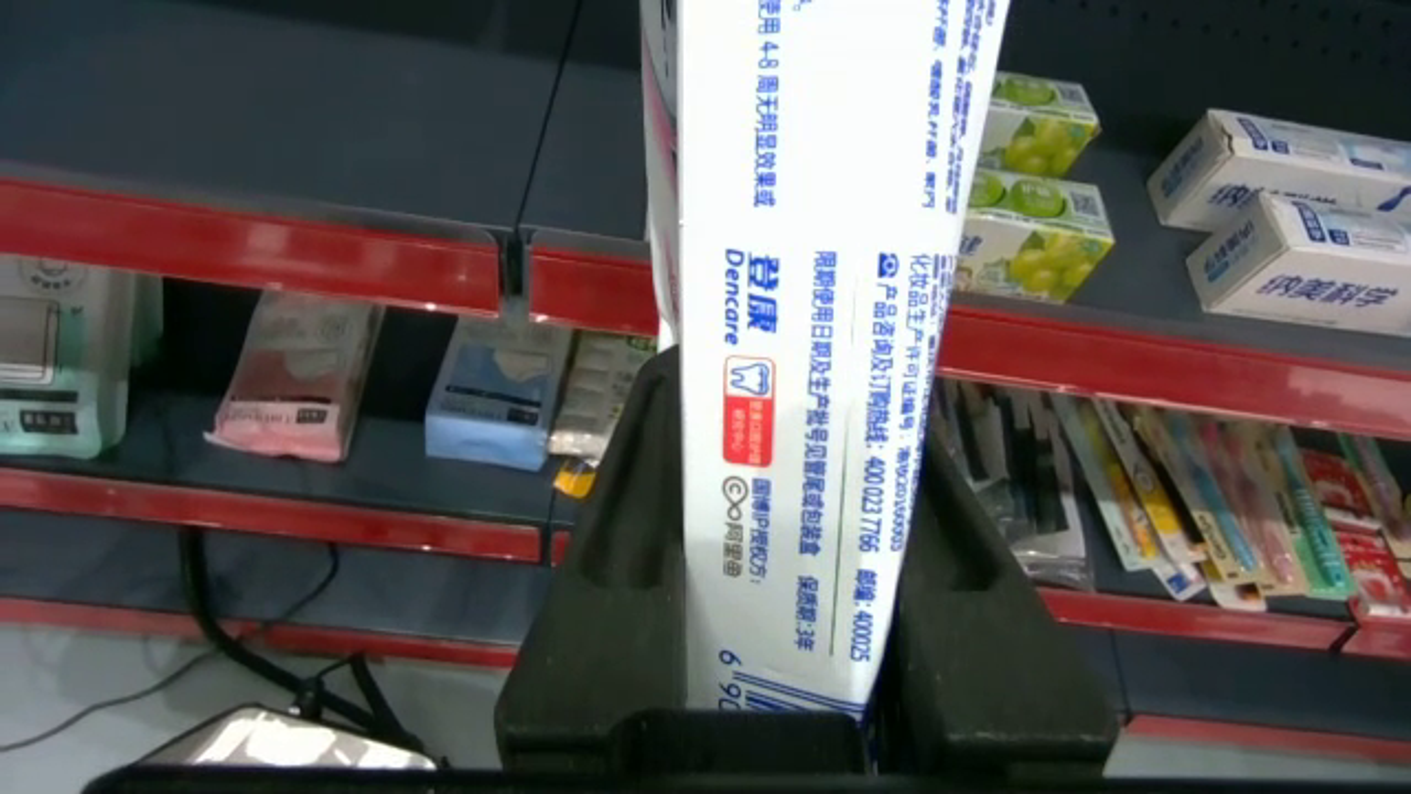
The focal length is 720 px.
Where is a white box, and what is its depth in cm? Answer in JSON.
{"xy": [1306, 263], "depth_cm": 34.9}
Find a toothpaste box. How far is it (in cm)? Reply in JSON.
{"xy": [1041, 122], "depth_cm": 38.0}
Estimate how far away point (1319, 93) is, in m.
0.511
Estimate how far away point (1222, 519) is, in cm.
76.8
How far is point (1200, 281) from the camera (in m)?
0.388
